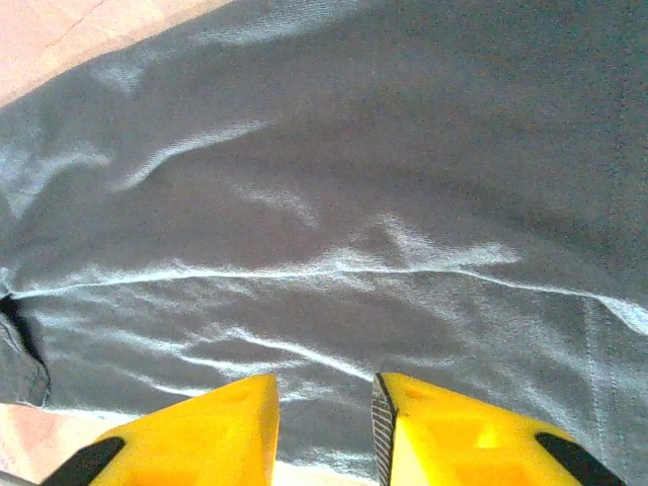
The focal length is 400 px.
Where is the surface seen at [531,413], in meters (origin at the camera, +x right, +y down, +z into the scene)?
(0.088, 0.070, 0.163)

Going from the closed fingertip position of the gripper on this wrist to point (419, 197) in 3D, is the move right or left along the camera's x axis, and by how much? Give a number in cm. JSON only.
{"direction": "right", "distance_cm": 3.7}

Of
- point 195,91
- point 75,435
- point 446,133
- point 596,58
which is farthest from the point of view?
point 75,435

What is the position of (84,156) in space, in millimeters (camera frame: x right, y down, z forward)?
(-128, -48, 216)

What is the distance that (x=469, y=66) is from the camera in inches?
5.08

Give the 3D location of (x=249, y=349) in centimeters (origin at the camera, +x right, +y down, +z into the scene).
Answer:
(-3.9, 5.8, 22.0)

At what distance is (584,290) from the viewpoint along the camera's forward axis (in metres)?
0.14

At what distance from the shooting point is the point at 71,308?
0.28m

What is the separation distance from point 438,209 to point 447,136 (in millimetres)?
27

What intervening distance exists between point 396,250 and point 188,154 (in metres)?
0.11

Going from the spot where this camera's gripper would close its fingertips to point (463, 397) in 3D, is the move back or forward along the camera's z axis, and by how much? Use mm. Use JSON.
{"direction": "back", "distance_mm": 18}

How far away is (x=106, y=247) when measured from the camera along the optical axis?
235mm

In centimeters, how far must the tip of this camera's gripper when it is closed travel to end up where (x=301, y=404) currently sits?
13.7

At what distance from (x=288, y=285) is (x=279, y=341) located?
0.116 feet

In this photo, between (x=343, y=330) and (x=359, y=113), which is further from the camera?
(x=343, y=330)

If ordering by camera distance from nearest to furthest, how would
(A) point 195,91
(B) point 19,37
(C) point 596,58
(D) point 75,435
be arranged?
(C) point 596,58 < (A) point 195,91 < (B) point 19,37 < (D) point 75,435

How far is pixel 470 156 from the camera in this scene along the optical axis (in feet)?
0.46

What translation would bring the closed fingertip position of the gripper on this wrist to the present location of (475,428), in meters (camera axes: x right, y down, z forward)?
(0.026, -0.003, -0.024)

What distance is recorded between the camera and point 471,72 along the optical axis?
0.424ft

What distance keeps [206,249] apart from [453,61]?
0.14m

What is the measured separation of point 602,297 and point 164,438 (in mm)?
142

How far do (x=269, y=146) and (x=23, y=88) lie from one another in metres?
0.16

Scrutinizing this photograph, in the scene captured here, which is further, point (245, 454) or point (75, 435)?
point (75, 435)

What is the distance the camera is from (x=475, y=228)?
0.15m

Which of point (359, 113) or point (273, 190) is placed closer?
point (359, 113)

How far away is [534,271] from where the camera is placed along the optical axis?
14.4cm

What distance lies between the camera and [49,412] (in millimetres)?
364
